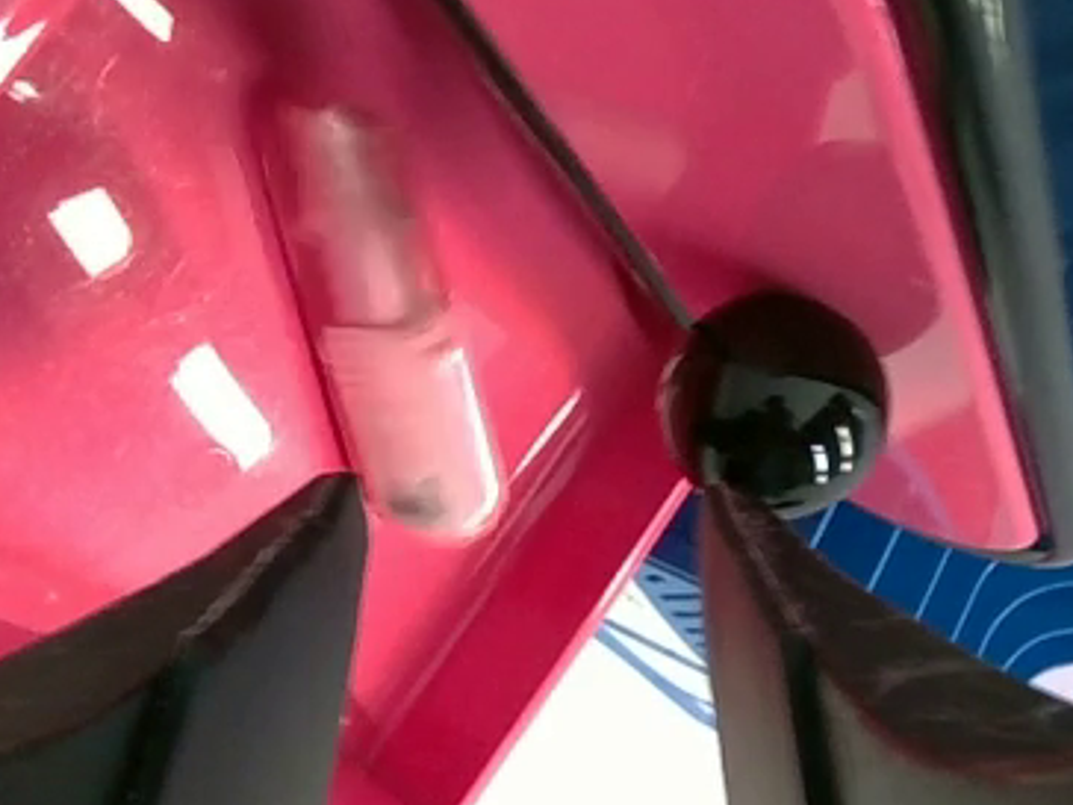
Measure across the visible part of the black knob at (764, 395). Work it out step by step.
True span ~ 2.9 cm
Edges: (679, 361), (885, 443)
Span in pixels = sqrt((885 - 679)**2 + (443 - 361)**2) = 222 px
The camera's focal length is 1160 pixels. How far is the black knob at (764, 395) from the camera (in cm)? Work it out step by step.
Distance from the camera = focal length * true span / span in pixels = 1160 * 2.9 / 222 = 15.2 cm
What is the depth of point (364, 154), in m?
0.186
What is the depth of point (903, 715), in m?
0.072
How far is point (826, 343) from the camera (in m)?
0.150
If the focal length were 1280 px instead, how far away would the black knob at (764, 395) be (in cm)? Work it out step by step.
Distance from the camera = focal length * true span / span in pixels = 1280 * 2.9 / 222 = 16.7 cm
